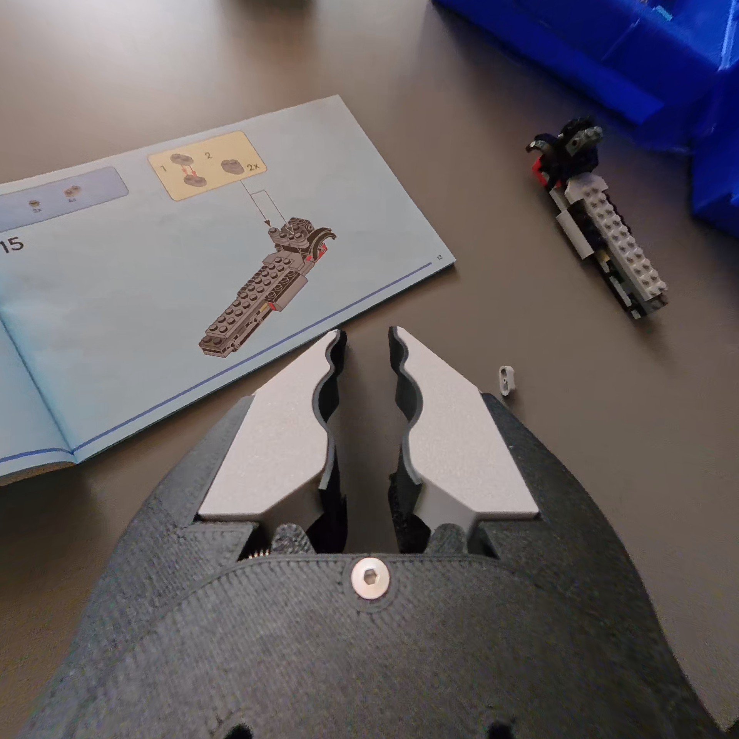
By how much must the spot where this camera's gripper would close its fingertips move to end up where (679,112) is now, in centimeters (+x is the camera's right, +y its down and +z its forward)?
(21.8, -16.4, 6.5)

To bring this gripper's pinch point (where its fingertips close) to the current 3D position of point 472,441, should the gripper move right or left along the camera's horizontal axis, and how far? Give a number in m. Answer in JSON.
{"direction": "right", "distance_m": 0.026}

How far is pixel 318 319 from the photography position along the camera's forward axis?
0.153m

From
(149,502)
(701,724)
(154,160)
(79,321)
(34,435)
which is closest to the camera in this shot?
(701,724)

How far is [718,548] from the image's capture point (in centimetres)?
17.0

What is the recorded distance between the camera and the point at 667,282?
21.0 centimetres

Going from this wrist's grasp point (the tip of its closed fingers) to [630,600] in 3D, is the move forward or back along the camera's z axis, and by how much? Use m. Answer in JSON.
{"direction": "back", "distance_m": 0.101}

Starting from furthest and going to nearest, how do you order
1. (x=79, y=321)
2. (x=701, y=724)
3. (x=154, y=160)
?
(x=154, y=160) > (x=79, y=321) > (x=701, y=724)

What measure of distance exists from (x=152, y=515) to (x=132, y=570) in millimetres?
10

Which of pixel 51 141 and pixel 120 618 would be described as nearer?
pixel 120 618

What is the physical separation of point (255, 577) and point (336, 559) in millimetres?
13

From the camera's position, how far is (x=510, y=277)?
0.606 feet

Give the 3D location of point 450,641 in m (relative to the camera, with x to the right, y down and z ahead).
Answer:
(0.011, 0.038, 0.044)

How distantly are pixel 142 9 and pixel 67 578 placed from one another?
28.6 centimetres

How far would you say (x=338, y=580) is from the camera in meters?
0.050

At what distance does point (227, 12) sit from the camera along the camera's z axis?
0.613 ft

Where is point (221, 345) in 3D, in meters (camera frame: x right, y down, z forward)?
(-0.067, -0.011, 0.141)

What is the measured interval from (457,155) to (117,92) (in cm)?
19.0

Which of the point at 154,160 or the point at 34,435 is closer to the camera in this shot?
the point at 34,435

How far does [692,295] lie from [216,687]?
30.9 cm

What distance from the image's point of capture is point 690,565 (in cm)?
16.5

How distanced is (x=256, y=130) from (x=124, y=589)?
0.208 m

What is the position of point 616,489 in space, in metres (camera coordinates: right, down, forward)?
(0.132, 0.064, 0.166)

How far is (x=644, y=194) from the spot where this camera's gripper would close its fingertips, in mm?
240

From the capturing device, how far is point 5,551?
0.363 ft

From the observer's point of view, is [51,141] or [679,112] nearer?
[51,141]

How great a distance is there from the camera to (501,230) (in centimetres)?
19.2
